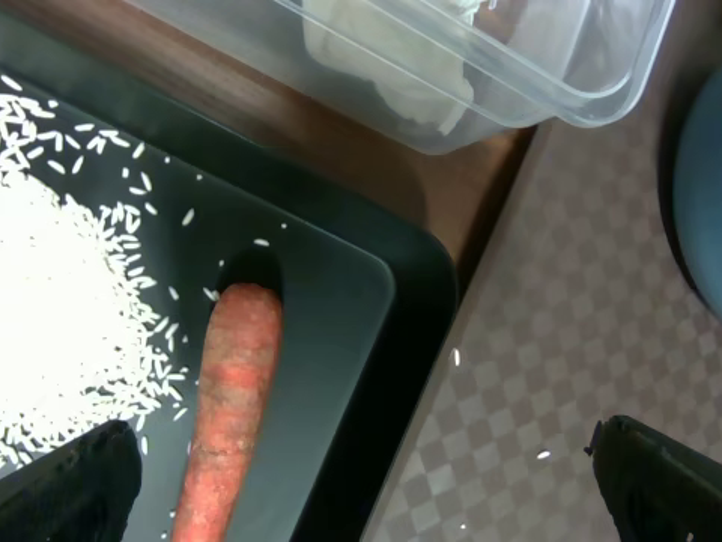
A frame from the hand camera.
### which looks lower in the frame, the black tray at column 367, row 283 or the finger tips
the finger tips

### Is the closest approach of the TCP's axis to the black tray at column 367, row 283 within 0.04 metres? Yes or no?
yes

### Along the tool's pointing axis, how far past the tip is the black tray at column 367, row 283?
0.119 metres

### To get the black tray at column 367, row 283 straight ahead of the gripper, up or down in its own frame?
down

